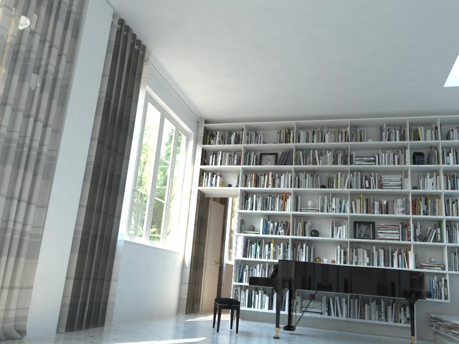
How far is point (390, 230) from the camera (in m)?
5.779
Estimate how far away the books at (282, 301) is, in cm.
592.3
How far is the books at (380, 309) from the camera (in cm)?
553.2
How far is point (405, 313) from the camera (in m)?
5.433
